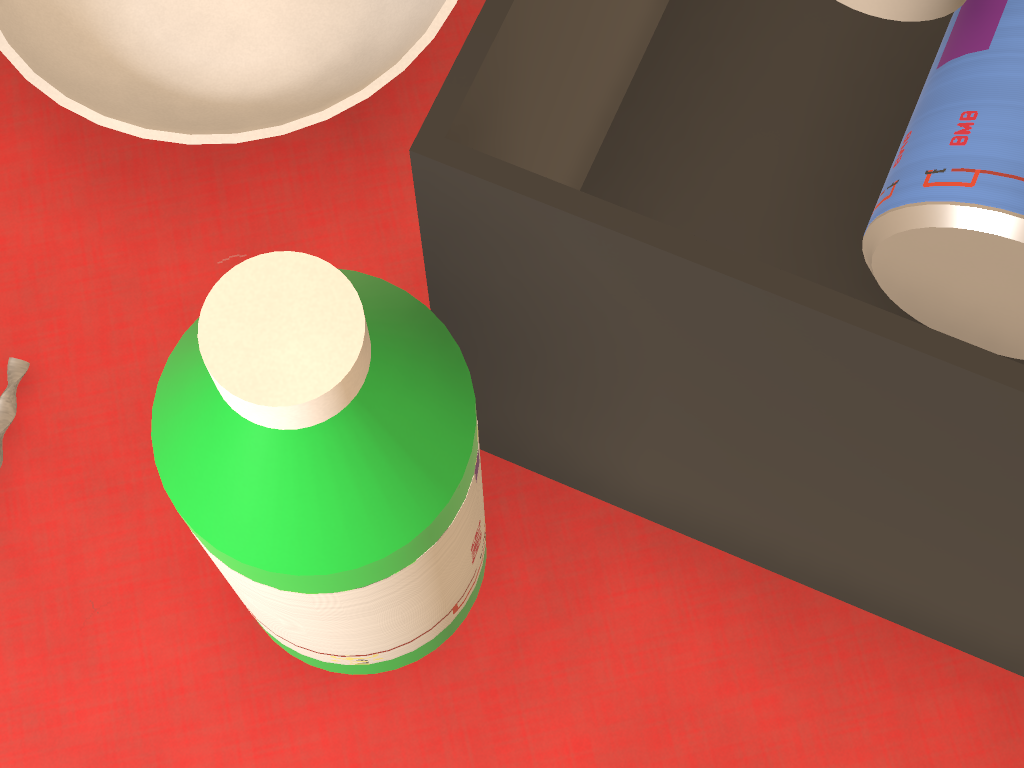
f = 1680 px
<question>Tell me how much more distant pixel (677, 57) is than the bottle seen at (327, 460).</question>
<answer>7.3 in</answer>
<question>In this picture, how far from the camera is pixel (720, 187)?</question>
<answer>19.3 in</answer>
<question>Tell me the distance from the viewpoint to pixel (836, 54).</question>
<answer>19.8 in</answer>
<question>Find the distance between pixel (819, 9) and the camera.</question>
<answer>20.1 in</answer>
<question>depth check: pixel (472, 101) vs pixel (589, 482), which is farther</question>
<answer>pixel (589, 482)</answer>
